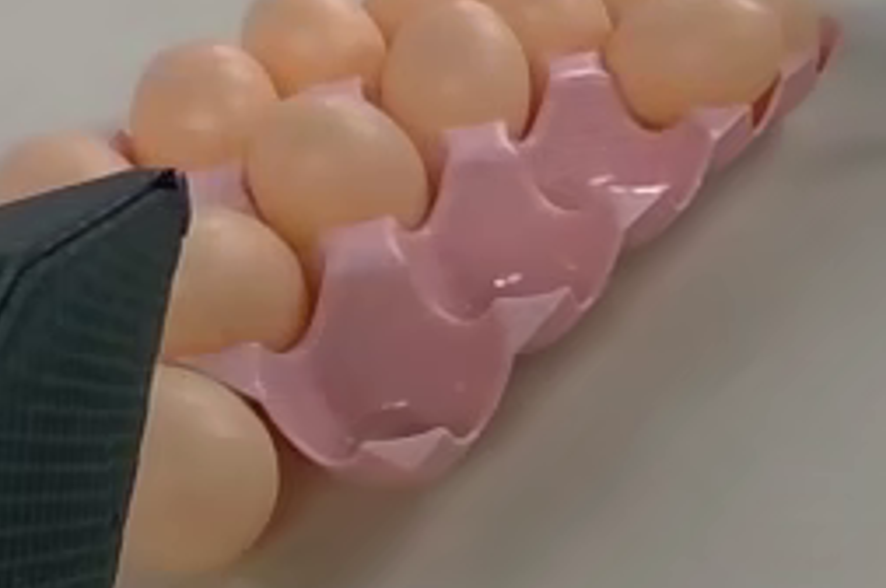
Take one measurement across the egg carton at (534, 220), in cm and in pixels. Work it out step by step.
Real size ≈ 4.7 cm
Edges: (451, 133), (603, 293)
Apparent size = √((603 - 451)² + (293 - 133)²) = 221 px
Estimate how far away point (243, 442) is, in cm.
23.9
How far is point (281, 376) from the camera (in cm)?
25.6
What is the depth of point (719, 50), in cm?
34.3
